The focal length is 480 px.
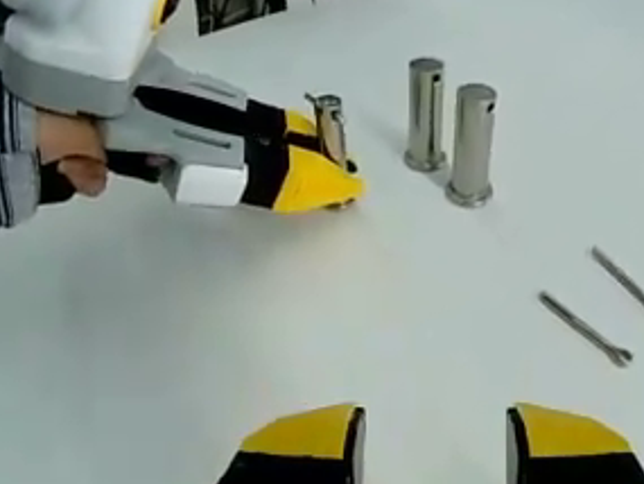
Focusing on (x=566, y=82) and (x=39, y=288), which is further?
(x=566, y=82)

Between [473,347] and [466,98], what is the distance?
11.5 centimetres

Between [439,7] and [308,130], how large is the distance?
0.363 meters

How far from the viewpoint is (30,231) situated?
0.281 meters

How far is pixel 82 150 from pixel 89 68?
39 mm

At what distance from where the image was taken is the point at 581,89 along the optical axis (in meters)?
0.335

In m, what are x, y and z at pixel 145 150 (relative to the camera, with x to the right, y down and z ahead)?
(-0.074, -0.036, 0.186)

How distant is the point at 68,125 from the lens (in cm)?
17.4

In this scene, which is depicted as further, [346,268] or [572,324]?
[346,268]

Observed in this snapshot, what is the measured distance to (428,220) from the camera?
0.247 meters

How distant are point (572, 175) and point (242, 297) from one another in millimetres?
201

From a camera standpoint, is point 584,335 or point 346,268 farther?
point 346,268

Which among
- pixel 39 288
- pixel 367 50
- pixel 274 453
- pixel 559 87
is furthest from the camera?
pixel 367 50

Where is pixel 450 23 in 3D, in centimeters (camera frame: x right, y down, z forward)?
(13.2, -23.3, 46.1)

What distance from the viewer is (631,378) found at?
16.1 cm

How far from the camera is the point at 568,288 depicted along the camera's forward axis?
20.1 centimetres

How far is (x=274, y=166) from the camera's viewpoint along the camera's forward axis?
214 mm

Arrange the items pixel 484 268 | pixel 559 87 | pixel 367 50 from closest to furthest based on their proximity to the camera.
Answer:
pixel 484 268 → pixel 559 87 → pixel 367 50

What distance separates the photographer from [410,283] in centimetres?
21.7

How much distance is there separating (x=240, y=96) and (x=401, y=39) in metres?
0.255

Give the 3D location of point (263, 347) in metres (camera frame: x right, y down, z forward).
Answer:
(-0.026, 0.045, 0.202)

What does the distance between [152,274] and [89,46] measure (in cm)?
12.4

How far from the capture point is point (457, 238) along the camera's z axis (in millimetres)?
234
